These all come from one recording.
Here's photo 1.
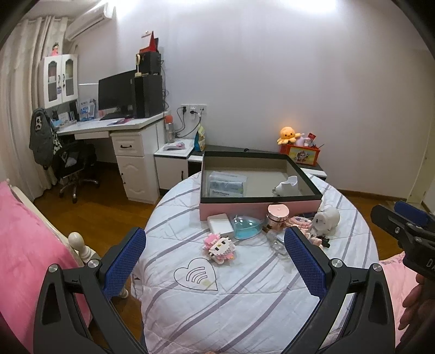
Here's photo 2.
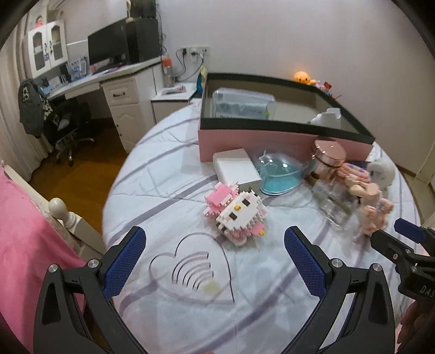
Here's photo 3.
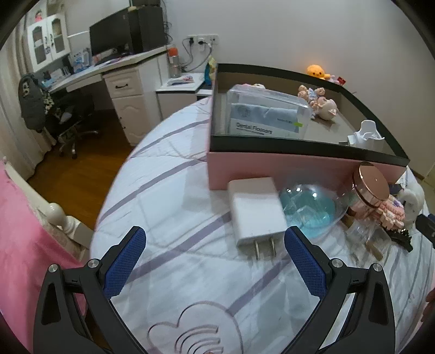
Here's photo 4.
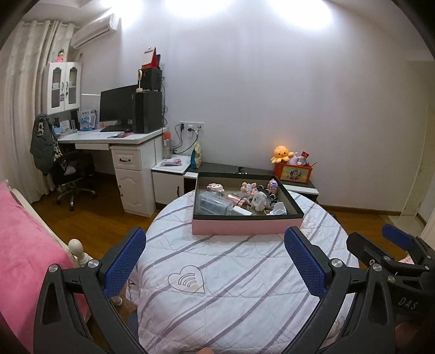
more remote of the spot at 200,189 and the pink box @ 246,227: the spot at 200,189
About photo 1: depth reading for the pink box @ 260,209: 33.1 cm
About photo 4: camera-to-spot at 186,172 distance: 141.1 cm
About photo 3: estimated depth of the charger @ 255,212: 11.6 cm
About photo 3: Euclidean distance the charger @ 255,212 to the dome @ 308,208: 5.2 cm
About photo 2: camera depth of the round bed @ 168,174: 18.7 cm
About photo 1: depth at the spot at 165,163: 135.6 cm
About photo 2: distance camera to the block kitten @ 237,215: 12.8 cm
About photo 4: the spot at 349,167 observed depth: 141.7 cm
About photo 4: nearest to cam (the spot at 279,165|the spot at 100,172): the spot at 279,165
